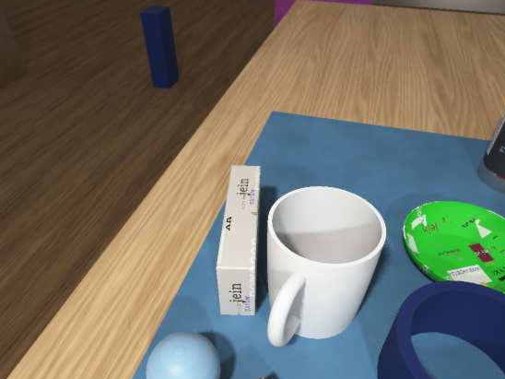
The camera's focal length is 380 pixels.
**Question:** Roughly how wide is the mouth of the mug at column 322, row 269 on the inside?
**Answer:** approximately 6.6 cm

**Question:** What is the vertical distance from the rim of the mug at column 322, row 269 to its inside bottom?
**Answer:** approximately 7.7 cm

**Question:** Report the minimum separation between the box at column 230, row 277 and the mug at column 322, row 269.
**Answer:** approximately 0.7 cm

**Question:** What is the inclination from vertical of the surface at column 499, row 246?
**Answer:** approximately 47 deg

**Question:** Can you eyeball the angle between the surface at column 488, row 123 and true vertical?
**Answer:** approximately 90 deg

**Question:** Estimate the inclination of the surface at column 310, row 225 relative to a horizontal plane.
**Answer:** approximately 88 deg

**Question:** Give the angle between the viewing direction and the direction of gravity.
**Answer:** approximately 52 deg

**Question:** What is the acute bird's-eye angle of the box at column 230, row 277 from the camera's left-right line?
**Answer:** approximately 87 deg

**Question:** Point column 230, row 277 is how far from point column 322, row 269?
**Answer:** approximately 6.5 cm

